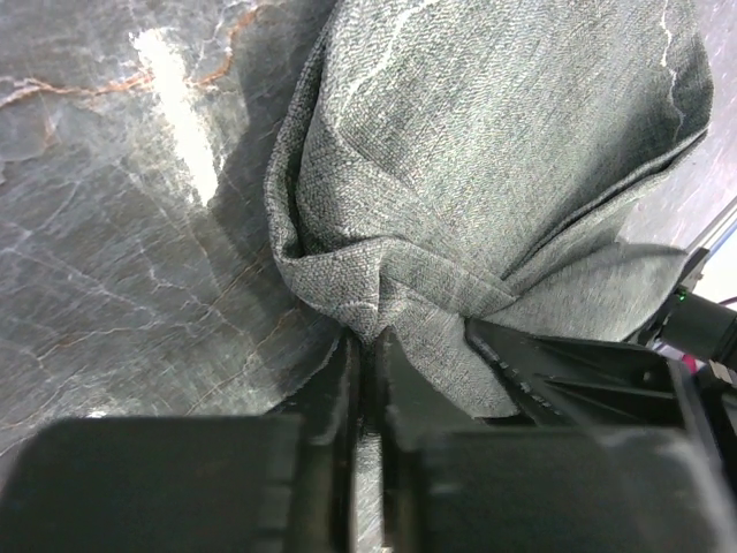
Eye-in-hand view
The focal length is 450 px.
Between the surface at <263, 82> and the surface at <44, 462>, the one more in the foreground is the surface at <44, 462>.
The depth at the surface at <524, 377> is 17 centimetres.
The distance between the lens and the surface at <699, 167> is 38 centimetres.
Measured in 3D, the distance from the surface at <489, 111> to the surface at <44, 462> is 16 centimetres.
